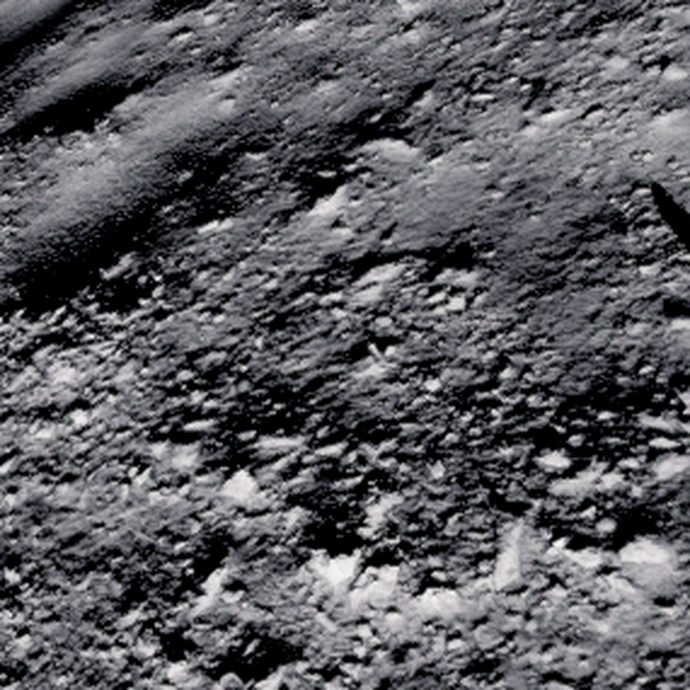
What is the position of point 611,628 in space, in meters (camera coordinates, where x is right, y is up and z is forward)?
(0.42, -0.45, 1.49)

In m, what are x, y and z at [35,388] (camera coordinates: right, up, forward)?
(-0.92, -0.13, 2.23)

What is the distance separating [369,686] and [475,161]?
1.33 metres

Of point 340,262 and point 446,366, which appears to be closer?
point 446,366

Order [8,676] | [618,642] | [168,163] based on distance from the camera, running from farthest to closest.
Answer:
[168,163]
[8,676]
[618,642]

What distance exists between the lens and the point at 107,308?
7.65ft

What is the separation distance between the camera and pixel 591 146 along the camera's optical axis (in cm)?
209

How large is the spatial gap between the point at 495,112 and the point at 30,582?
1764mm

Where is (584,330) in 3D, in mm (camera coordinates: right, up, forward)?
(495, 49, 1811)

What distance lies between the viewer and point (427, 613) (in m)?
1.59

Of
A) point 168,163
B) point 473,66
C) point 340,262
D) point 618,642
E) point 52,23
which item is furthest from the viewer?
point 52,23

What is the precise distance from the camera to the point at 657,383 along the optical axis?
170 centimetres

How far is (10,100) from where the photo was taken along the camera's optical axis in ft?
11.3

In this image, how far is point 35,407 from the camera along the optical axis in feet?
7.18

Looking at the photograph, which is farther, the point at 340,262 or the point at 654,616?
the point at 340,262

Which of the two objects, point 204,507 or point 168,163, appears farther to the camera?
point 168,163

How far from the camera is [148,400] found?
207 cm

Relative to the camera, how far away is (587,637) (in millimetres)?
1494

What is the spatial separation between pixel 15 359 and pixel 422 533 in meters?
1.38

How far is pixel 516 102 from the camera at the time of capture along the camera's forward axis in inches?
89.4

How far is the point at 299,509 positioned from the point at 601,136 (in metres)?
1.22

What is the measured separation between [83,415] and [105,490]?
261 millimetres

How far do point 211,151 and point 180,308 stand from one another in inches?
27.6
